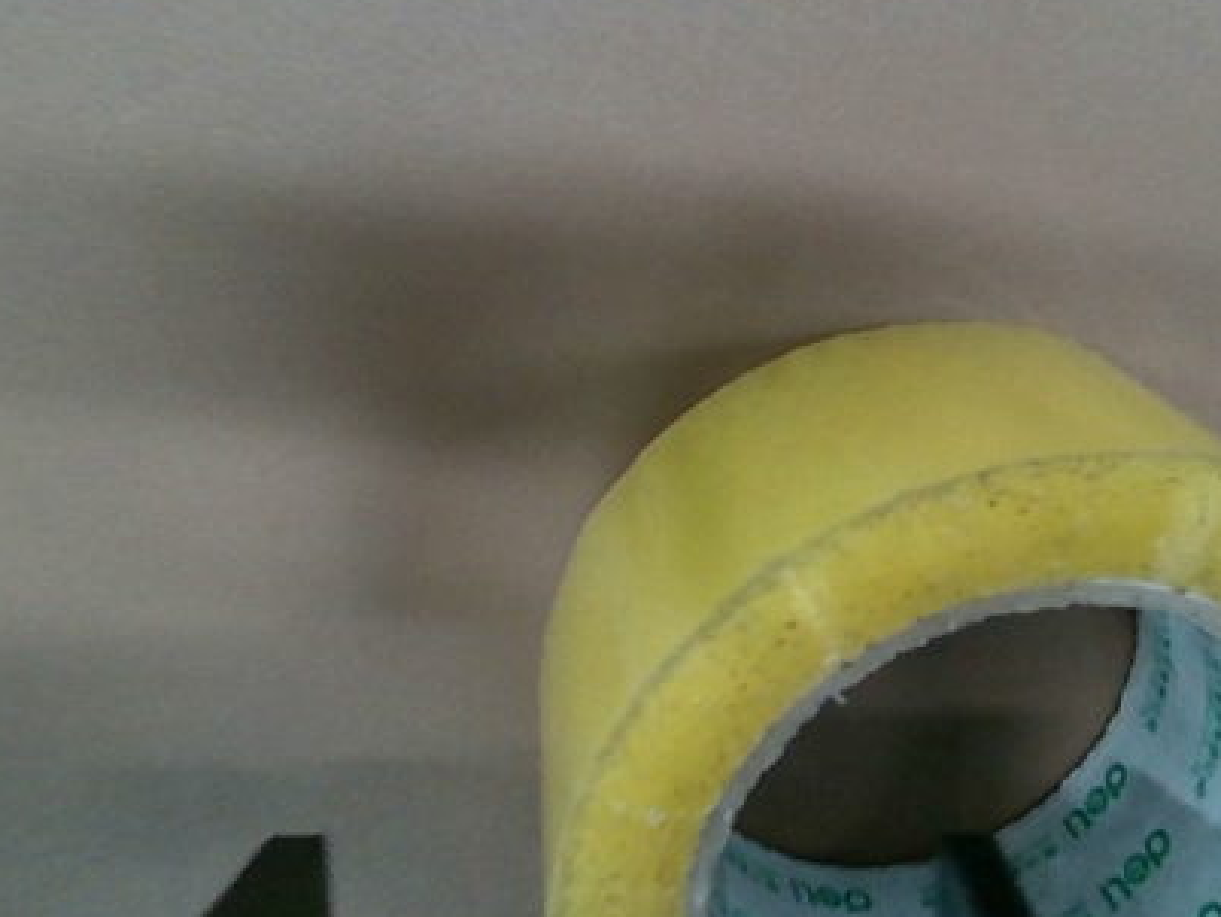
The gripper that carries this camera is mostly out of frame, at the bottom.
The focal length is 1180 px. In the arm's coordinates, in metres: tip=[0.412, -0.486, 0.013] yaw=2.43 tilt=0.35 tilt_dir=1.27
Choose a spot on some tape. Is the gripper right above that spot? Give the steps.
Tape: pixel (897, 447)
Going straight down, the gripper lands at: (634, 874)
Gap right in the picture ≈ 0.029 m
Gap up in the picture ≈ 0.070 m
Picture right, in the arm's axes = (cos(yaw), sin(yaw)) = (cos(2.43), sin(2.43)) = (-0.757, 0.653)
Picture up, in the arm's axes = (-sin(yaw), cos(yaw)) = (-0.653, -0.757)
Move = gap right · picture right + gap up · picture up = 0.029 · (-0.757, 0.653) + 0.070 · (-0.653, -0.757) = (-0.068, -0.034) m
New position = tip + move = (0.412, -0.486) + (-0.068, -0.034) = (0.344, -0.520) m
Length of the move = √((-0.068)² + (-0.034)²) = 0.076 m
Lined up (within 0.02 m)? 0.076 ≥ 0.02, so no
